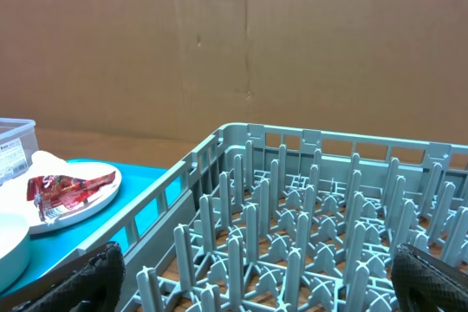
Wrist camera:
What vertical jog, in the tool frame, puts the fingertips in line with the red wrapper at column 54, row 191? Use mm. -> down: 132 millimetres
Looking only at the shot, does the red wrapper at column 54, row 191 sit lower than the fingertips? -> no
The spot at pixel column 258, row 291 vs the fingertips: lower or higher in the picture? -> lower
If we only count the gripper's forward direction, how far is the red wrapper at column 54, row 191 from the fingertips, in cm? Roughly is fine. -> 25 centimetres
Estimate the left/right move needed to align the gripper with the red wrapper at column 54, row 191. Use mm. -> left: 278 millimetres
